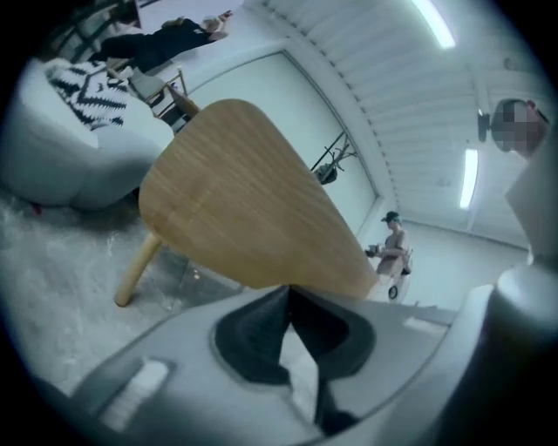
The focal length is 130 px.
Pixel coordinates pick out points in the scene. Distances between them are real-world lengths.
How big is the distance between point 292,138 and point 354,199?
63.64 inches

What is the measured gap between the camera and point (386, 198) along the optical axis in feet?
8.662

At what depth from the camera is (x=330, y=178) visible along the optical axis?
128.2 centimetres

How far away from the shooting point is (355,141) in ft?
6.897

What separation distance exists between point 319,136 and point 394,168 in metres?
1.845

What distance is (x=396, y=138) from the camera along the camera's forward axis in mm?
1703

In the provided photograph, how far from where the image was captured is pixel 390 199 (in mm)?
2721

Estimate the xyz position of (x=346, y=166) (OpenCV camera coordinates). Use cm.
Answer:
(105.1, -93.8, 212.5)

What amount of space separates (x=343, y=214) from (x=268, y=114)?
1.959 m

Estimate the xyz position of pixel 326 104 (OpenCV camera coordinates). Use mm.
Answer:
(658, -1929, 1739)

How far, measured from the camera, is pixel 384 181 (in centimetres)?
241.8

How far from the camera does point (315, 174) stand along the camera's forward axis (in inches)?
52.12

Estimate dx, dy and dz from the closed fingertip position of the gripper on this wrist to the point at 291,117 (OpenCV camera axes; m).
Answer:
(0.051, -1.450, 1.411)

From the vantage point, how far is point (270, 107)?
1.366 m

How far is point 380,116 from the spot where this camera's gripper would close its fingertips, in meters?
2.816

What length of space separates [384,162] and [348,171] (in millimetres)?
1044

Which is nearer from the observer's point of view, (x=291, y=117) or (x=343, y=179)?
(x=291, y=117)

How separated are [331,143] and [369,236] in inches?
78.48

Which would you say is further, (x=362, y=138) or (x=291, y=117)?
(x=362, y=138)

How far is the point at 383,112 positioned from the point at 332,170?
5.510ft

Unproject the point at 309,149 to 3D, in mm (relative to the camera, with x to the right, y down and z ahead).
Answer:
(325, -1008, 1737)

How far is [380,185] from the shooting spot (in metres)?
2.516
